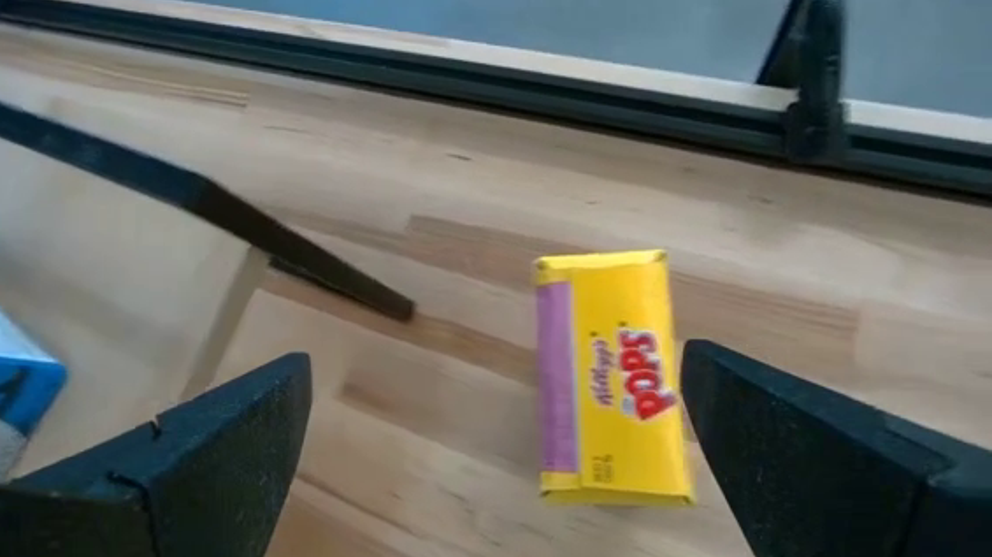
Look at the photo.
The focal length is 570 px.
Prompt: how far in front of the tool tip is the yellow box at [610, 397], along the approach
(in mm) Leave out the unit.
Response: 42

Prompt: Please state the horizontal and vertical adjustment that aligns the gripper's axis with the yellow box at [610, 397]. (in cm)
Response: 3.8 right, 3.5 down

